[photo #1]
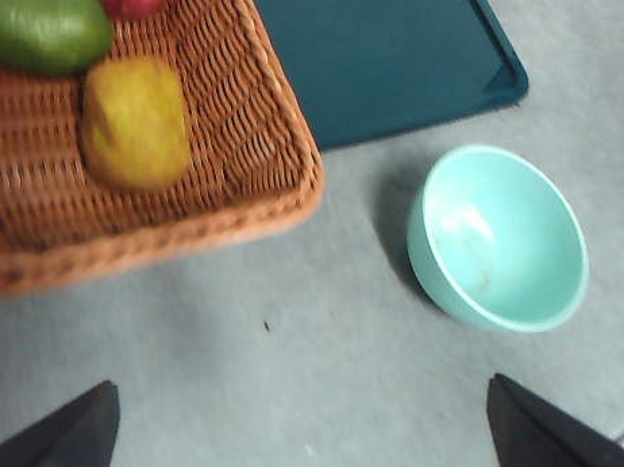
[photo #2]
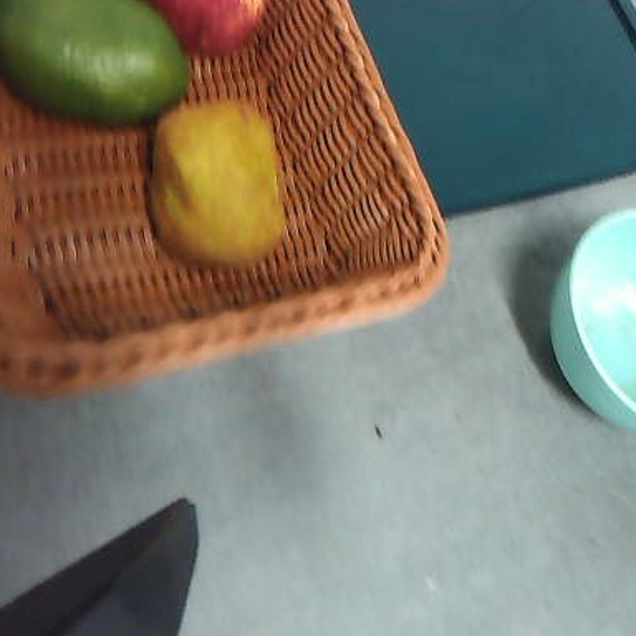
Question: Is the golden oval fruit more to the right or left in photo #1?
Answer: Left.

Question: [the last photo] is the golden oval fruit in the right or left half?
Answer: Left.

